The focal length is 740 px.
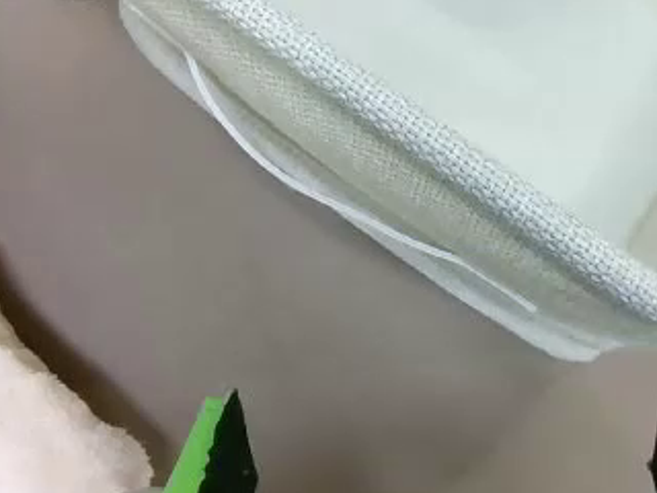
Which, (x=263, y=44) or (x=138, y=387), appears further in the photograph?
(x=138, y=387)

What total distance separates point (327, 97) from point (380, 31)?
0.139 m

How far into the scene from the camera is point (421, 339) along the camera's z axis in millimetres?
249

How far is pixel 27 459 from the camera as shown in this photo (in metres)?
0.180

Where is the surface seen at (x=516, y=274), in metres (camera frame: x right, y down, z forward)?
(0.039, 0.006, 0.154)

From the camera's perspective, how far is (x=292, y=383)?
249mm

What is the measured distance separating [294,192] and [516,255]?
12.7 centimetres

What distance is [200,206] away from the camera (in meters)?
0.255

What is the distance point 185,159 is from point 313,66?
14.6 cm

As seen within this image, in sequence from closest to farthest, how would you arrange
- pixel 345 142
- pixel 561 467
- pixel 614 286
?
pixel 614 286, pixel 345 142, pixel 561 467

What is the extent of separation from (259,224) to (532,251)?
0.456ft

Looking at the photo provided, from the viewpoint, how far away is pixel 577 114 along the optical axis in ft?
0.820

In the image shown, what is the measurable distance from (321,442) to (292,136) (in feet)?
0.365

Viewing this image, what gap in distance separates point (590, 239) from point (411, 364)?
0.457ft

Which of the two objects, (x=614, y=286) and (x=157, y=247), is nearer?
(x=614, y=286)

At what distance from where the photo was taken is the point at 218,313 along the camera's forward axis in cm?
25.2

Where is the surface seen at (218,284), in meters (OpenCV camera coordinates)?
(-0.038, 0.013, 0.252)

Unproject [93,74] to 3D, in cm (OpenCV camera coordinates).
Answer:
(-8.8, -6.1, 26.1)

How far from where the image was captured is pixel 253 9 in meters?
0.121

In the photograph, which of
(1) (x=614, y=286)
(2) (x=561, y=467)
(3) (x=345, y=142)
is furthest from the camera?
(2) (x=561, y=467)

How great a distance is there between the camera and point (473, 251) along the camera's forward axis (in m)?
0.165

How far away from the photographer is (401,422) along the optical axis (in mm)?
247
